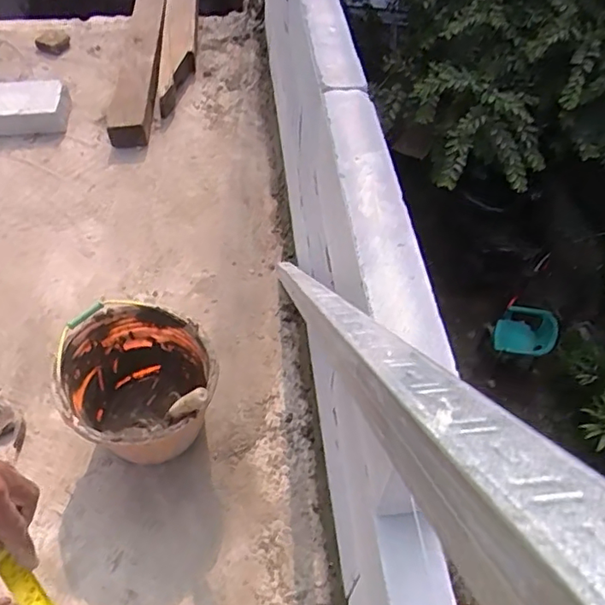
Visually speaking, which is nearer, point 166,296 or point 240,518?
point 240,518

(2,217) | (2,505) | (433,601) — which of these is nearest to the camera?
(2,505)

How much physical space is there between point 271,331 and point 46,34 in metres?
1.68

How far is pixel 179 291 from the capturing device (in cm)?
141.2

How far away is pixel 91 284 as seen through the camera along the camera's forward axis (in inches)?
54.91

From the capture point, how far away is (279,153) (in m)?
1.75

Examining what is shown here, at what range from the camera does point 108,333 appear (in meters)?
1.12

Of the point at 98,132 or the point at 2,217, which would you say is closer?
the point at 2,217

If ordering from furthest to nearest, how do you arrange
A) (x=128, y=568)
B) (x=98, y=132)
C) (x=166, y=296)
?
1. (x=98, y=132)
2. (x=166, y=296)
3. (x=128, y=568)

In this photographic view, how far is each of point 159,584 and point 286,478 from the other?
0.976ft

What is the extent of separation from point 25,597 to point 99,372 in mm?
680

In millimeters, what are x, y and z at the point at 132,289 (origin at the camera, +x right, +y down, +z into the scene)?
(-430, -33, 1410)

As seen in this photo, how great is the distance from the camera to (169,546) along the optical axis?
1.04 meters

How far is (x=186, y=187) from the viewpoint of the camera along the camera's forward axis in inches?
65.13

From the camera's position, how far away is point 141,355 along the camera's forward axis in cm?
121.1

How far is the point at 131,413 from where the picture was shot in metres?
1.15

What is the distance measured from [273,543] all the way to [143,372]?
458 mm

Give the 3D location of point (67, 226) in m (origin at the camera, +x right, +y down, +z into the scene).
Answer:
(-0.647, -0.210, 1.535)

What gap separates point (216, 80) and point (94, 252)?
36.68 inches

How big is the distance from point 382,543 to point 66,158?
5.048 feet

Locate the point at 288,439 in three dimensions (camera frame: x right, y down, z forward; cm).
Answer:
(-3.0, 28.9, 117.9)

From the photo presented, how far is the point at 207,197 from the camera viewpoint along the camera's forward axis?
1.62 m

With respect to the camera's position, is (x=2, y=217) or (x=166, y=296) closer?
(x=166, y=296)
